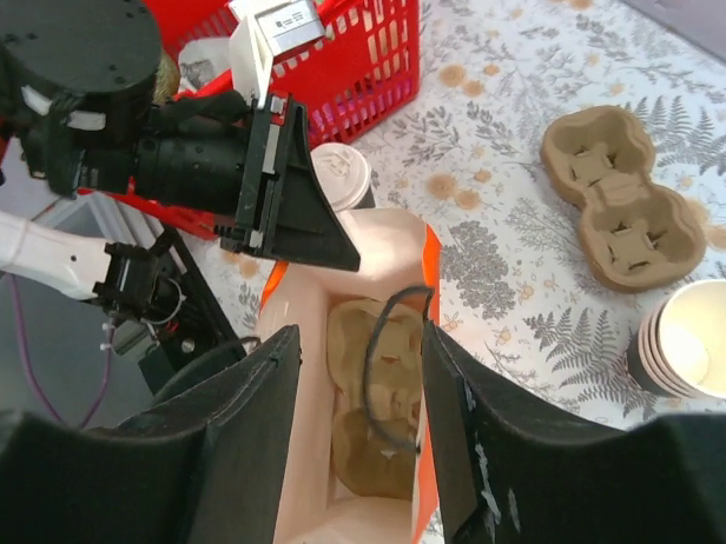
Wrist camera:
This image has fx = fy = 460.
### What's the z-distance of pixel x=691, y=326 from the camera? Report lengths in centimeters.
41.2

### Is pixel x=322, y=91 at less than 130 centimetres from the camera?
Yes.

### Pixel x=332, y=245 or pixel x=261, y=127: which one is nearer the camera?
pixel x=261, y=127

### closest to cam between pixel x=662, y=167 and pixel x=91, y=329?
pixel x=662, y=167

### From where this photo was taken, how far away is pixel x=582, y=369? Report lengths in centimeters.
49.6

